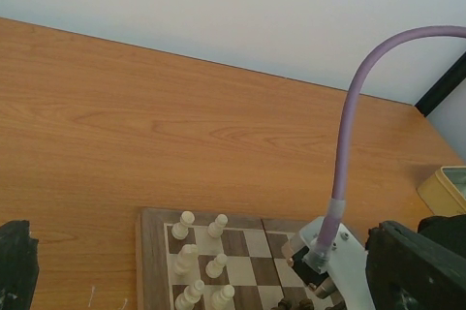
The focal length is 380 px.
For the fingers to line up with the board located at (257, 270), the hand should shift 2in to the right.
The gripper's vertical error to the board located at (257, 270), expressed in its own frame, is 10in down.
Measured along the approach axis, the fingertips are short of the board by 8in.
